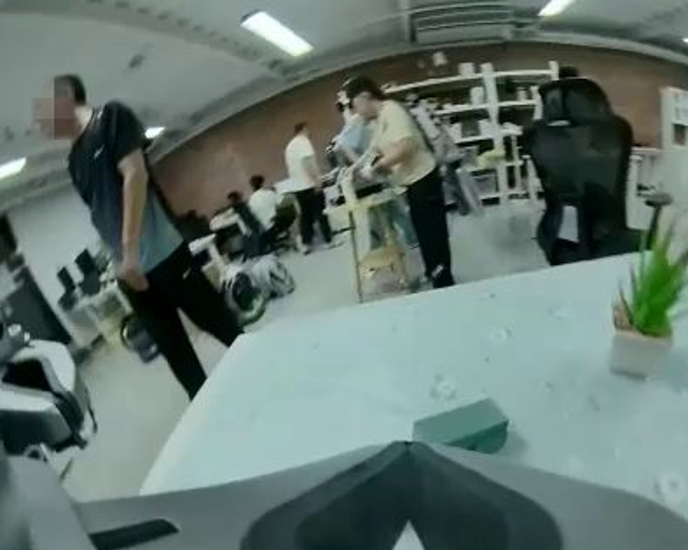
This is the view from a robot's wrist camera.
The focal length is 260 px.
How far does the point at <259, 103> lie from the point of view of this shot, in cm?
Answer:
450 cm
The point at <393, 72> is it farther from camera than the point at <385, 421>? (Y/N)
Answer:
Y
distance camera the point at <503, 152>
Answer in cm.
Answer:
320 cm
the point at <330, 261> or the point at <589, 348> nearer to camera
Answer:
the point at <589, 348>
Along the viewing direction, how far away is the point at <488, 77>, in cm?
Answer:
294 cm
